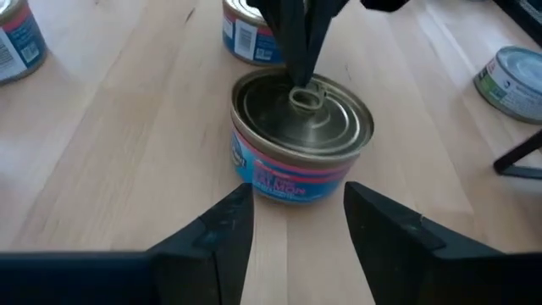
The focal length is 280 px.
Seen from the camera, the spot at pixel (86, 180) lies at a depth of 16.5 cm.
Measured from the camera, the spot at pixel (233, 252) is 7.7 cm away.
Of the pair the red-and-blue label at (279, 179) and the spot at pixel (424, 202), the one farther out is the spot at pixel (424, 202).
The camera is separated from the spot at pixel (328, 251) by 16.6 cm.
